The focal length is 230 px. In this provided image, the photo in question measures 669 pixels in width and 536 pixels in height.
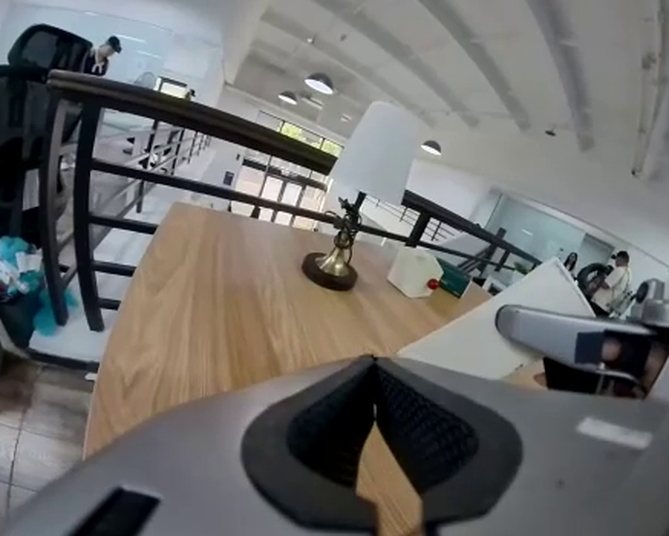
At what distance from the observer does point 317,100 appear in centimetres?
530.2

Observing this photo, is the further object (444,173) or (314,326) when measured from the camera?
(444,173)

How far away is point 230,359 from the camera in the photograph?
0.26m

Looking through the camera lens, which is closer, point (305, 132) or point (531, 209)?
point (531, 209)

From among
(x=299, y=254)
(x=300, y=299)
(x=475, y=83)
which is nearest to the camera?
(x=300, y=299)

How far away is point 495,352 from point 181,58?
5.80 m

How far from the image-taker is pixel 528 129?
133.94 inches

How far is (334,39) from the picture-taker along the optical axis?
321.9cm

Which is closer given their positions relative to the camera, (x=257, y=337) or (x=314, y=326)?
(x=257, y=337)

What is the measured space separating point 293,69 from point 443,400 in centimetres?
670.6

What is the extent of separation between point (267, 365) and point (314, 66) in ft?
20.32

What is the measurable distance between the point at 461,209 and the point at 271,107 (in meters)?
5.73

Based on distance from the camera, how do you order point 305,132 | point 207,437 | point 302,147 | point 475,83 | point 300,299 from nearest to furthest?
point 207,437 → point 300,299 → point 302,147 → point 475,83 → point 305,132

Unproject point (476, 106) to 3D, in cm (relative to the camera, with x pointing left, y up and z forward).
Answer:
(-295.0, 341.3, 362.6)

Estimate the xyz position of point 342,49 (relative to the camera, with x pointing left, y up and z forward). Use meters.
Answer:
(-0.015, 4.366, 3.504)

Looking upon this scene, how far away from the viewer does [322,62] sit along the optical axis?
4022 mm

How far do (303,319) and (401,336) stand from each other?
18.7 cm

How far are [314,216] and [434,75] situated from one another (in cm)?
471.9

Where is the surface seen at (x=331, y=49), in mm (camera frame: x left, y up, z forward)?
(207, 4443, 3582)

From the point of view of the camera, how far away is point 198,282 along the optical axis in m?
0.34

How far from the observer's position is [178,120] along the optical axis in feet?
1.71

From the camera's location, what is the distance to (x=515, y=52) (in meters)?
1.88

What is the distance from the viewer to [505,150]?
3.99 metres
